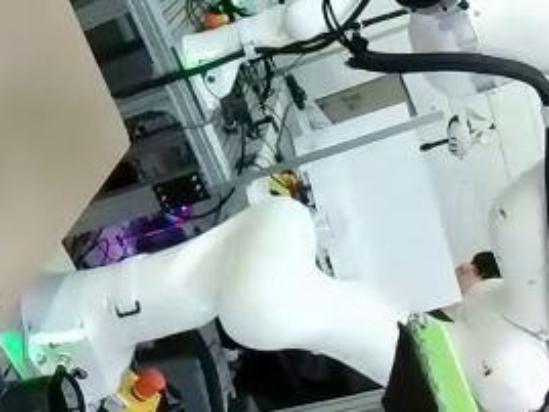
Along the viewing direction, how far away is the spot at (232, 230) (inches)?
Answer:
Roughly 36.9 inches.
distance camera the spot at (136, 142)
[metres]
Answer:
Roughly 2.085 metres from the viewpoint.
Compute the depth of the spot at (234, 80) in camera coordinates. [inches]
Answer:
Somewhere near 82.1 inches.
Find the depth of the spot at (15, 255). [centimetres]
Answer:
About 75.5 centimetres.
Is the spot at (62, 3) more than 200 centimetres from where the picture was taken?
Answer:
no
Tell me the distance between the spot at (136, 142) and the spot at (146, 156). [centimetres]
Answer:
My estimate is 7.0 centimetres.
